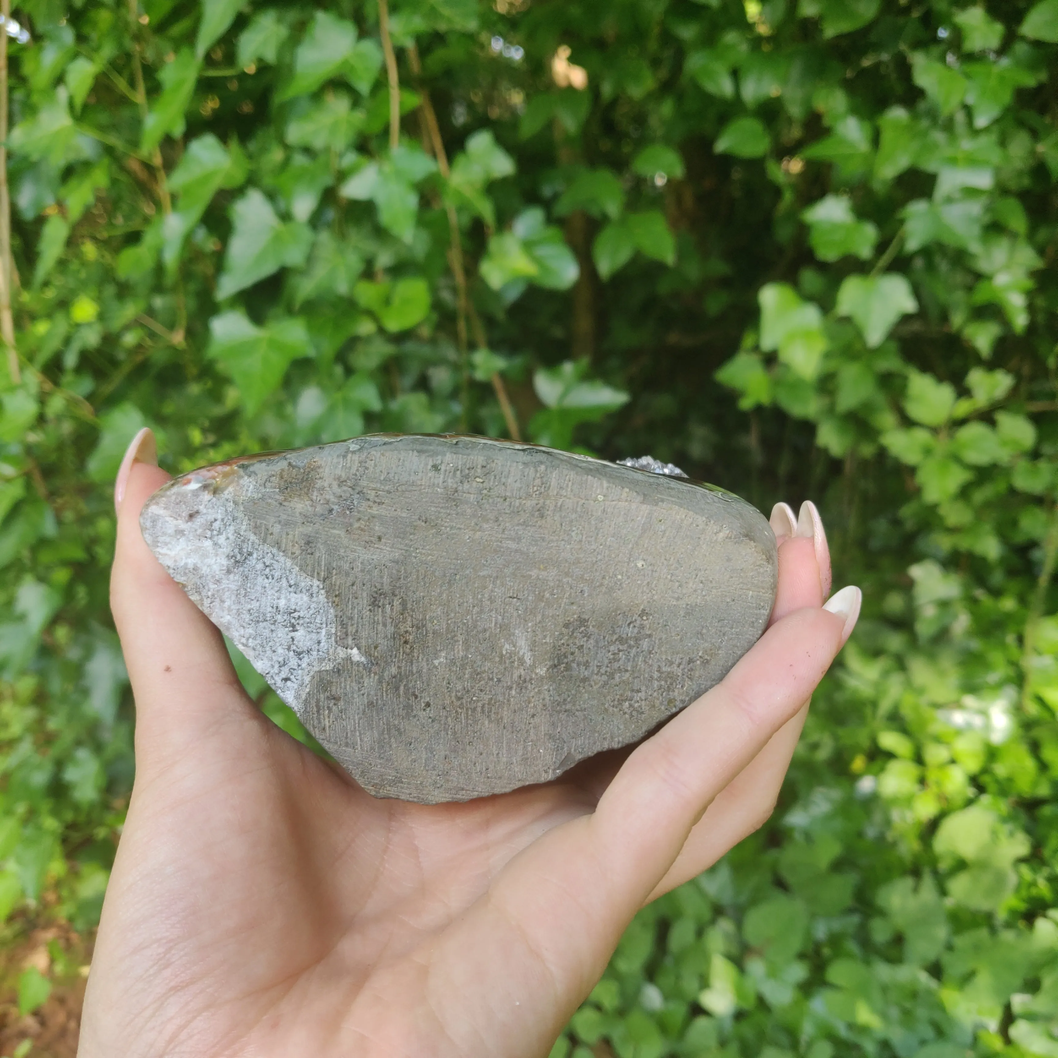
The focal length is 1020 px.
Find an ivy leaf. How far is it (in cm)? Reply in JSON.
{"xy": [196, 189], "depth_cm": 42.3}
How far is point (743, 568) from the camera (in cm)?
36.8
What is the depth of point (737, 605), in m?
0.37
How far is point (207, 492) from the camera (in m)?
0.37
